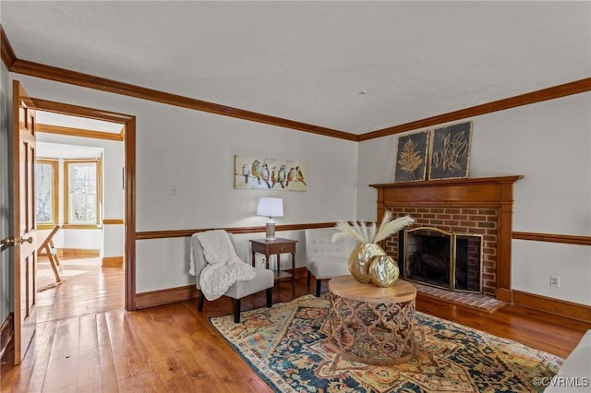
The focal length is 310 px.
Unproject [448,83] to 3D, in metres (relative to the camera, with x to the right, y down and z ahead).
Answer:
(1.53, -1.13, 3.12)

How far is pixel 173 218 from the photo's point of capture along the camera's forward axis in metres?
3.59

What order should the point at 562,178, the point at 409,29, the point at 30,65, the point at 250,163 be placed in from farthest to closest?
the point at 250,163 > the point at 562,178 > the point at 30,65 > the point at 409,29

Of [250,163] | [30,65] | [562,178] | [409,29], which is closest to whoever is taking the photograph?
[409,29]

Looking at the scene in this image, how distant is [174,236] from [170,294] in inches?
25.9

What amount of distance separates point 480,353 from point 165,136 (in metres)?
3.64

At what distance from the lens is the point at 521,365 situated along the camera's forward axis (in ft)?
7.27

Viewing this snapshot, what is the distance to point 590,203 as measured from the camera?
10.0ft

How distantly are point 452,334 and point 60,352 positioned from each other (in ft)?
10.5

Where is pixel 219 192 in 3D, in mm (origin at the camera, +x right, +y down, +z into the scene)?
(-963, -53, 3945)

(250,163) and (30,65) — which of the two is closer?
(30,65)

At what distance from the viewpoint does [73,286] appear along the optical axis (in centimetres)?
421

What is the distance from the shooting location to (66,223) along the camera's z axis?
6656 mm

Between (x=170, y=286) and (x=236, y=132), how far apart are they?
6.74ft

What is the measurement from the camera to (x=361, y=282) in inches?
103

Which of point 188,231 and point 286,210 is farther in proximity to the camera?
point 286,210

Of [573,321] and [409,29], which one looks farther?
[573,321]

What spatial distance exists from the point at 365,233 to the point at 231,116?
238 cm

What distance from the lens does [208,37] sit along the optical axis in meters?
2.28

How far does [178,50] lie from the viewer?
8.16 feet

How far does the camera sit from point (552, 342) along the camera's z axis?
2.61m

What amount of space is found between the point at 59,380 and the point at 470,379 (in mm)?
2685

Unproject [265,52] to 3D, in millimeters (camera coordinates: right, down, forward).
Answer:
(-240, -1156, 2496)
